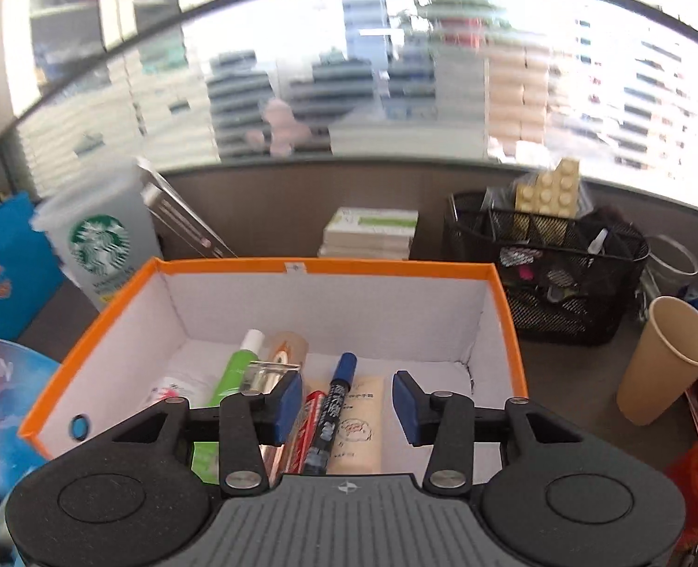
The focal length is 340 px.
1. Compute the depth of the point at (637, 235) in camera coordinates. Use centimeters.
25.1 cm.
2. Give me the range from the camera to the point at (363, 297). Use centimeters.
25.6 cm.
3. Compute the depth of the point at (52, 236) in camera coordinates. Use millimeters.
278 mm.
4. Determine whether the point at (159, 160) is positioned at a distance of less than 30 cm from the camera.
No.
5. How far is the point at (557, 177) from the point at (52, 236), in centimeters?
53.9 cm.
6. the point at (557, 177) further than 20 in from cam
No.
